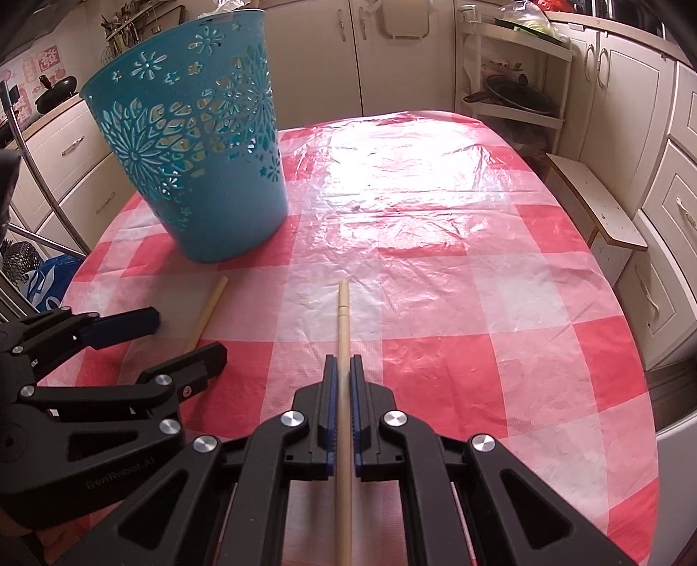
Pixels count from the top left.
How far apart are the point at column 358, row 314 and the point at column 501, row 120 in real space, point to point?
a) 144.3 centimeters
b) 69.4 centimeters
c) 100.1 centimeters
c) 100.1 centimeters
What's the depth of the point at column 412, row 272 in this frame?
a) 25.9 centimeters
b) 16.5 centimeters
b) 16.5 centimeters
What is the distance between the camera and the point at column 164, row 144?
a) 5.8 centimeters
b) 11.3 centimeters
b) 11.3 centimeters
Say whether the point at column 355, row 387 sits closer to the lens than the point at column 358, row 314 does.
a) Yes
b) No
a) Yes
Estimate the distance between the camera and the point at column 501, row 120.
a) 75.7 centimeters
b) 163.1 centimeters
a) 75.7 centimeters
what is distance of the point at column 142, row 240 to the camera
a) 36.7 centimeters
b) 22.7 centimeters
b) 22.7 centimeters
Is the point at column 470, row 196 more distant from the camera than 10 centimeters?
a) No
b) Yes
b) Yes
